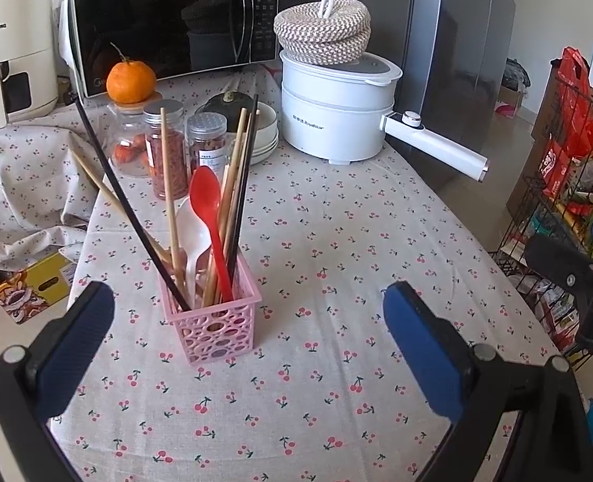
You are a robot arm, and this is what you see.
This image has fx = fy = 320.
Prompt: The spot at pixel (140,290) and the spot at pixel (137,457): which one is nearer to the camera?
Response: the spot at pixel (137,457)

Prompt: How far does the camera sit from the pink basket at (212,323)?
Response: 26 cm

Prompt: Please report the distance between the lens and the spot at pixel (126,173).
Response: 50 cm

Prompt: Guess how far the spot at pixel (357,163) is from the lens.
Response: 61 cm

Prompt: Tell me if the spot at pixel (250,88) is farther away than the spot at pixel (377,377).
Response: yes

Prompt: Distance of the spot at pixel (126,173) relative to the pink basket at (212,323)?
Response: 38 cm

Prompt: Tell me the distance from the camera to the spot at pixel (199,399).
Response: 27 cm

